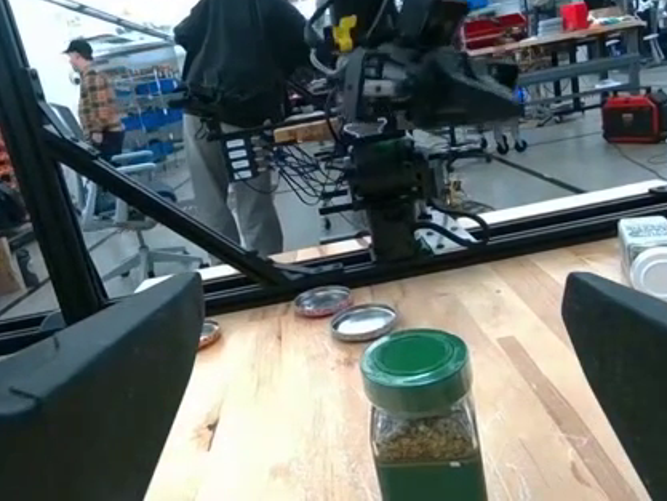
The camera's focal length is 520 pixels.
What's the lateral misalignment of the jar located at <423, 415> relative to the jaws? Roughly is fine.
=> 1 in right, approximately.
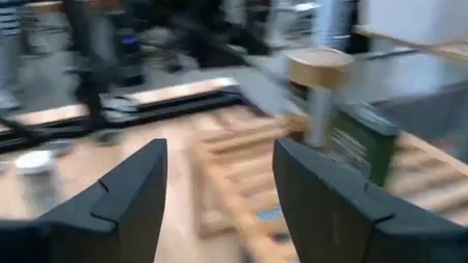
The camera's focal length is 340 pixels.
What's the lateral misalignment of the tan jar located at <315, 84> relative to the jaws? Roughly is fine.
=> 5 in right, approximately.
